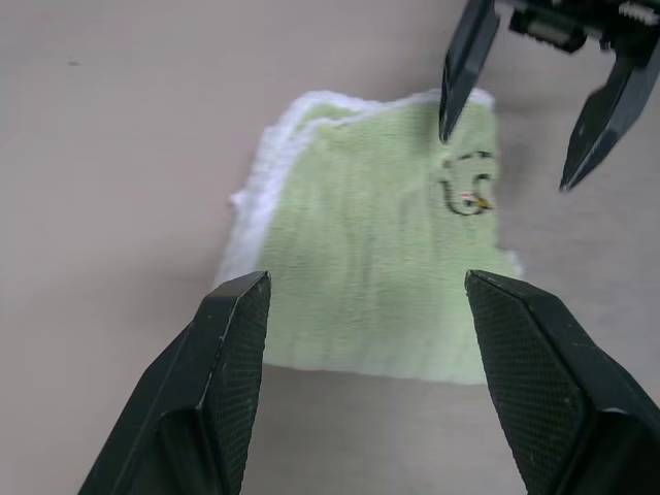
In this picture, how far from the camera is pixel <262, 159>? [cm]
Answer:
Roughly 23.0 centimeters.
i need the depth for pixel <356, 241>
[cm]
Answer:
Roughly 19.4 centimeters.
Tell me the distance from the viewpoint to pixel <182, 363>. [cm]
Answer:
Roughly 6.6 centimeters.
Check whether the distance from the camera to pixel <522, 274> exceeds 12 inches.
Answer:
Nope.
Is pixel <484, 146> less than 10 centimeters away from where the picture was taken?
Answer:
Nope.
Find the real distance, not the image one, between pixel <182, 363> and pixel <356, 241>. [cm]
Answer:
Roughly 13.5 centimeters.
